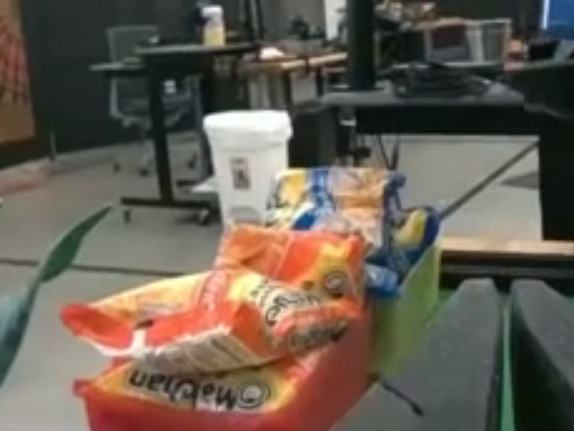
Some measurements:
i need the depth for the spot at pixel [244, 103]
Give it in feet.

16.4ft.

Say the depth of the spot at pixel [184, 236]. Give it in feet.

14.0ft.

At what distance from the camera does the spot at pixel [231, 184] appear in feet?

13.4ft.

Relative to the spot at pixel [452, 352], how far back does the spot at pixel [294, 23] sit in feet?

16.0ft.

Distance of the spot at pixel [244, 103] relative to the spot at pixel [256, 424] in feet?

15.2ft.

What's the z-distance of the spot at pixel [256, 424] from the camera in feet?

1.5ft.

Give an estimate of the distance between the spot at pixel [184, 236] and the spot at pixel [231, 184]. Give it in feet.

1.3ft.

